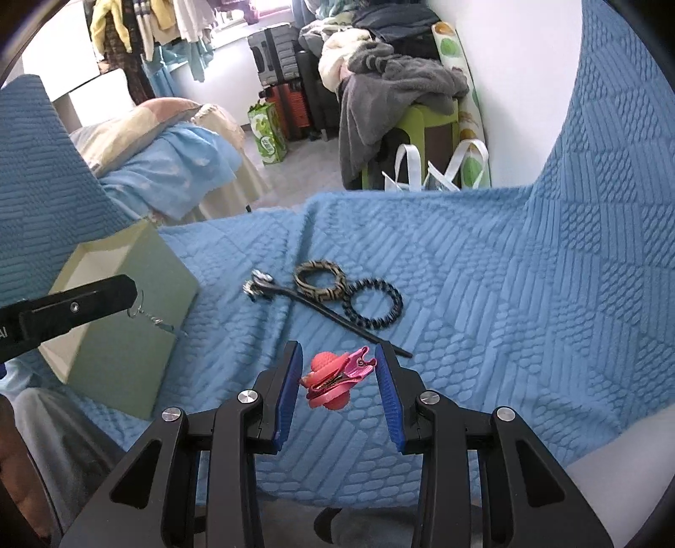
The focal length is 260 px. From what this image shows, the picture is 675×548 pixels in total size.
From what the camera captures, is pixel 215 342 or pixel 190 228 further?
pixel 190 228

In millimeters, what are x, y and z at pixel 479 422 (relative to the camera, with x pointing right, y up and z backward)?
(47, -46, -64)

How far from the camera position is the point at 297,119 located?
142.5 cm

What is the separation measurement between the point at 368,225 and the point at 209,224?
10.14 inches

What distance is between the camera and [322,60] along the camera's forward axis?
3.041 ft

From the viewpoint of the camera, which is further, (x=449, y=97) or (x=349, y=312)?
(x=449, y=97)

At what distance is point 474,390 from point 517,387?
0.04m

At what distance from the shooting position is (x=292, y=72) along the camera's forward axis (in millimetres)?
1151

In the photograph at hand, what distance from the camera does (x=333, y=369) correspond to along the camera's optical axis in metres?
0.10

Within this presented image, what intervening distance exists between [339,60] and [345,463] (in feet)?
4.03

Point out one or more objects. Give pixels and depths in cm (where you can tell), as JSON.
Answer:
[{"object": "blue quilted cloth", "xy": [484, 295], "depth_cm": 22.6}, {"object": "small silver ring earring", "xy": [145, 314]}, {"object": "pink hair clip", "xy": [337, 377], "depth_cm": 9.9}, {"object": "black hair tie", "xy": [373, 310]}, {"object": "black hair stick", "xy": [320, 310], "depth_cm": 23.5}, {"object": "bed", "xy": [160, 155], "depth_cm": 45.7}]

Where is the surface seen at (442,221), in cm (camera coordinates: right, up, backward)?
(13.3, 7.3, -29.4)

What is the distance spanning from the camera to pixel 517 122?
0.42m

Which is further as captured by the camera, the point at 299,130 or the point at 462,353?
the point at 299,130

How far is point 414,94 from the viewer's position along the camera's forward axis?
18.47 inches

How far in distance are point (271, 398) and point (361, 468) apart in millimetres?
130

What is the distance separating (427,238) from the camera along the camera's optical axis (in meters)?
0.28

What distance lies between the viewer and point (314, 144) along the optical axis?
146.8cm
